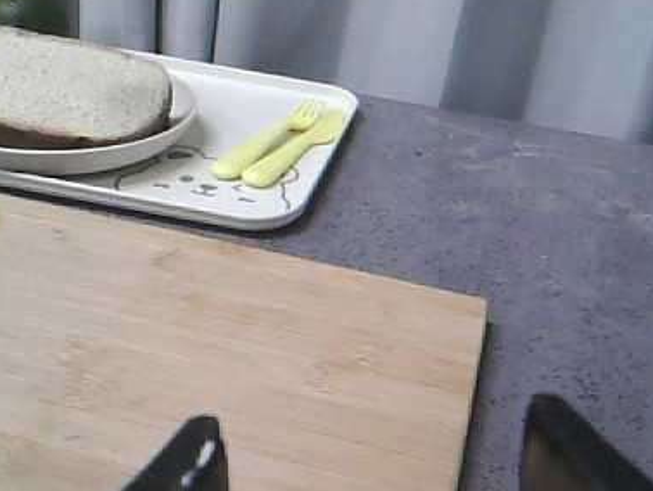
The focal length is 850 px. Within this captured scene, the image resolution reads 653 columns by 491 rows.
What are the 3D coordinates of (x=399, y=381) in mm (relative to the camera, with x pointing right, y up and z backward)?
(33, -62, -387)

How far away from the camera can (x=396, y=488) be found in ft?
1.078

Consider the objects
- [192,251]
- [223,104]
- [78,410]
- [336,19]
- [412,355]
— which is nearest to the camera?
[78,410]

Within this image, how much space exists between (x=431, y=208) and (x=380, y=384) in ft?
0.737

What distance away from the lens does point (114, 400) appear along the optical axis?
359mm

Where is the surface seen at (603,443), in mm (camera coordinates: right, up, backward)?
(31, -22, -94)

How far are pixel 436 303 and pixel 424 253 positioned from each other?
8.6 cm

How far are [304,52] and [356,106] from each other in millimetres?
153

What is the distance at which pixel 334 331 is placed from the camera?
16.34 inches

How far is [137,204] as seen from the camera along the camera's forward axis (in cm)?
52.8

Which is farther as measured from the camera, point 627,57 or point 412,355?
point 627,57

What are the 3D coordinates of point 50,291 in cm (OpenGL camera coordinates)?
(-13.4, -2.2, -42.3)

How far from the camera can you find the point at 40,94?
558 millimetres

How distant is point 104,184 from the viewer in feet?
1.822

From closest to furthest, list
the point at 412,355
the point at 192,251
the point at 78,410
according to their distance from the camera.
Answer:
the point at 78,410 → the point at 412,355 → the point at 192,251

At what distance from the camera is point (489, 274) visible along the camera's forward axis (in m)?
0.511

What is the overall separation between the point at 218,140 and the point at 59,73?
4.75 inches

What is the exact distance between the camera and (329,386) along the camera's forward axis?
0.378 meters

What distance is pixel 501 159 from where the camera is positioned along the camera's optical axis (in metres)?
0.673

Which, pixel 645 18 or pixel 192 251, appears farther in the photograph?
pixel 645 18

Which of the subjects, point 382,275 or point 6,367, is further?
point 382,275

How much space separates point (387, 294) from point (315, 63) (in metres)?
0.438

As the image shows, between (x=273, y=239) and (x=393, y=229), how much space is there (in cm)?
8.1
